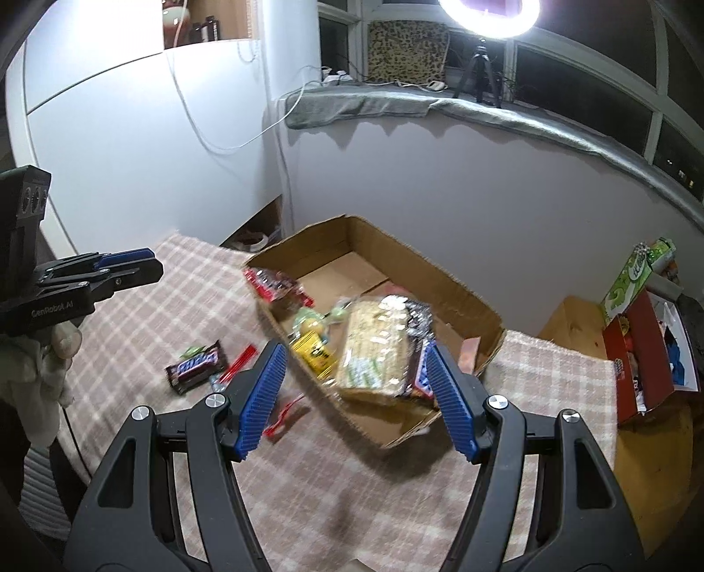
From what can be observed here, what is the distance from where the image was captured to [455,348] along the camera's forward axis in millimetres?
277

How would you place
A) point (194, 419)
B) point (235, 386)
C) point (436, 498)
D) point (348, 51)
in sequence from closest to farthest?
point (194, 419) < point (235, 386) < point (436, 498) < point (348, 51)

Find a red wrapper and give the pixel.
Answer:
(240, 368)

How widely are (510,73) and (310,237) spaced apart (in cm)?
125.1

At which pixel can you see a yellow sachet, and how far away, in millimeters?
[315,352], 266 millimeters

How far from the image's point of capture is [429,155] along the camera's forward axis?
0.588 metres

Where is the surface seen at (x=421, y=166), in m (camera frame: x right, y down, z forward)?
(0.167, -0.275, 0.615)

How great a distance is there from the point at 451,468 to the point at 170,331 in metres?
0.372

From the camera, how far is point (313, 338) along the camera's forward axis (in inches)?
10.88

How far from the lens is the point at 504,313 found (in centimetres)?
78.7

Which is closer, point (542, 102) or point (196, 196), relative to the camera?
point (196, 196)

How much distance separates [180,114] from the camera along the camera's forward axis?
0.409 metres

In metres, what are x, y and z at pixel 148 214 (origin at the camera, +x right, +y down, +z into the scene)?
(-0.422, -0.132, 0.432)

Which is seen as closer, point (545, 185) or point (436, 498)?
point (436, 498)

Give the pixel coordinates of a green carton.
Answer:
(629, 282)

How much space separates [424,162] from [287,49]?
1.833ft

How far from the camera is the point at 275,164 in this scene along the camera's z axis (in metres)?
0.774

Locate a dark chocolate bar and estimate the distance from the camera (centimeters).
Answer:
[198,365], 25.2 centimeters

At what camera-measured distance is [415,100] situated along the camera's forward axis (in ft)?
1.671

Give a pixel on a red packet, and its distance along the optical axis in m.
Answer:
(275, 286), 0.280 m

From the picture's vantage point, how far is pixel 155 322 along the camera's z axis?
31.5 cm

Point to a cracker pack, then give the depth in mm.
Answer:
(374, 348), 243 mm

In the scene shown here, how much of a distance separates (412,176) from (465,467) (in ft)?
2.060
